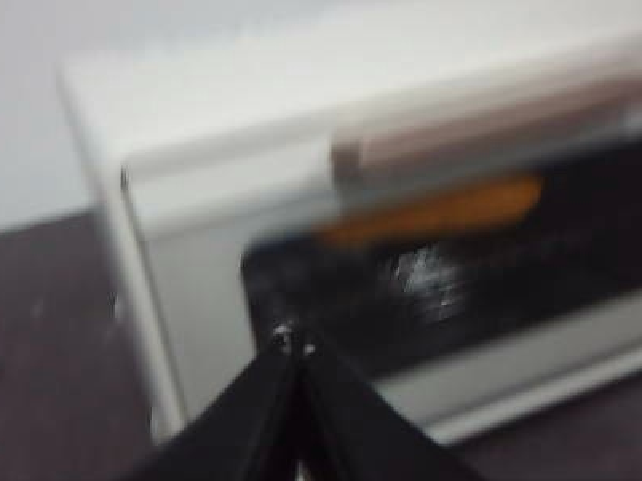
Q1. Where is the handle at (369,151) left-right relative to the gripper fingers, and how far (centimetres)? Digits only. Use signs: + is right.
A1. 2.3

Q2. How far ahead of the fingertips is the handle, measured along the gripper's pointing direction (centimetres)? Digits only.
A2. 13.2

